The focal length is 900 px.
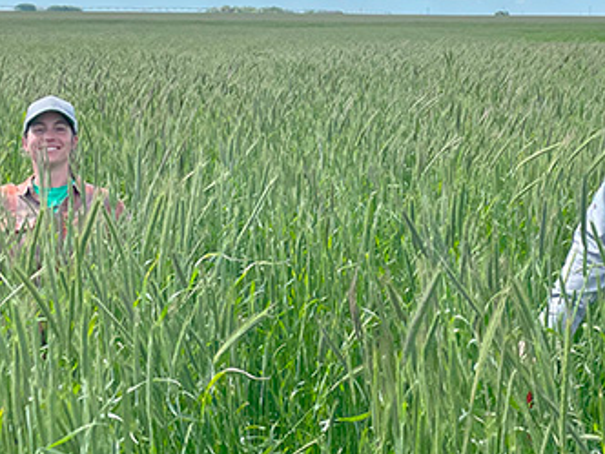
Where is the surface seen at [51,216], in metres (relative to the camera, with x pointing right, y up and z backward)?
(-0.51, 0.02, -1.87)

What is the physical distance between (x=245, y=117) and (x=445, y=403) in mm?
3822

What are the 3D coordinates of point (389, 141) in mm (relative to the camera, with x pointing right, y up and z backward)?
(401, 398, -4166)

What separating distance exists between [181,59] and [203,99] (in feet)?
25.6

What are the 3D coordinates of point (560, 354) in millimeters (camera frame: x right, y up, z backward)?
(407, -200, -1438)

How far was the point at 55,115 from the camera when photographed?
12.7ft

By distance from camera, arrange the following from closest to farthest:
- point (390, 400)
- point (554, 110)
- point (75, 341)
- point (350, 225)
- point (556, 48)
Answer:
point (390, 400) < point (75, 341) < point (350, 225) < point (554, 110) < point (556, 48)

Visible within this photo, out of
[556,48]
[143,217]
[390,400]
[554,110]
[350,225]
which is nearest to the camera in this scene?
[390,400]

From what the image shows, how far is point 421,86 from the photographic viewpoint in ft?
29.1

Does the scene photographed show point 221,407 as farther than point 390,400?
Yes

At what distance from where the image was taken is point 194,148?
3.65 metres

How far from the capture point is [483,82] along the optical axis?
850 centimetres

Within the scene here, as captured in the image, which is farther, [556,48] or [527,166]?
[556,48]

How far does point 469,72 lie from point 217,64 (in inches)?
143

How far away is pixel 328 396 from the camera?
2156mm

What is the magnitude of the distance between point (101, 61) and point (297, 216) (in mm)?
9538

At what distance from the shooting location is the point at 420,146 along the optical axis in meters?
3.19

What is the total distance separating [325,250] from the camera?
8.51ft

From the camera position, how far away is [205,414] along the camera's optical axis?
1703 millimetres

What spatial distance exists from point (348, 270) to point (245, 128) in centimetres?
183

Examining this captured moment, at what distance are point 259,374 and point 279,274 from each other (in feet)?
1.66

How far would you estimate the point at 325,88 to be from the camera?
8013 mm

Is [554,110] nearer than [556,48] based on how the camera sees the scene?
Yes
